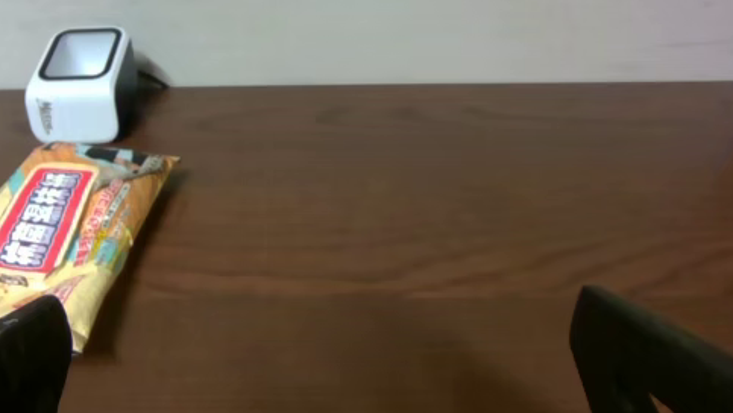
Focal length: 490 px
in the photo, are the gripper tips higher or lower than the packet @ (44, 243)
Lower.
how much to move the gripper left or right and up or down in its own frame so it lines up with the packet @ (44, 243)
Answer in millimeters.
Left by 166 mm, down by 102 mm.
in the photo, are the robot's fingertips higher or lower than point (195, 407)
Higher.
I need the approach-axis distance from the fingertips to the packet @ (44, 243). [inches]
7.1 in.
